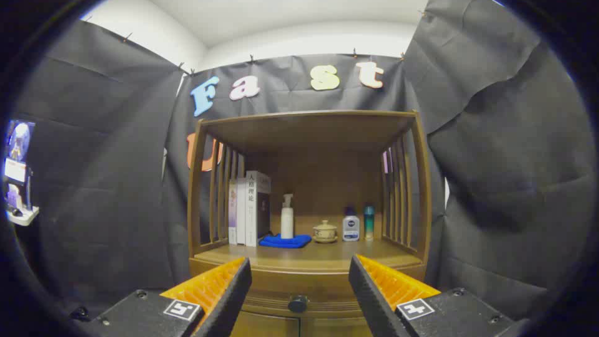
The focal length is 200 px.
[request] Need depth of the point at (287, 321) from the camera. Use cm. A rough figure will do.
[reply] 30 centimetres
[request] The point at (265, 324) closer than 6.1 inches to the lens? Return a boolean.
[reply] False
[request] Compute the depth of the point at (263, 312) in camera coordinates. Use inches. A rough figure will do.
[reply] 12 inches
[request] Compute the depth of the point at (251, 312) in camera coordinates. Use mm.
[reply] 319 millimetres
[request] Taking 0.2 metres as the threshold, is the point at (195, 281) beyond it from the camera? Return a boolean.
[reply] False
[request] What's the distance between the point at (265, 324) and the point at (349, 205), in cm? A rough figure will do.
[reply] 52 centimetres
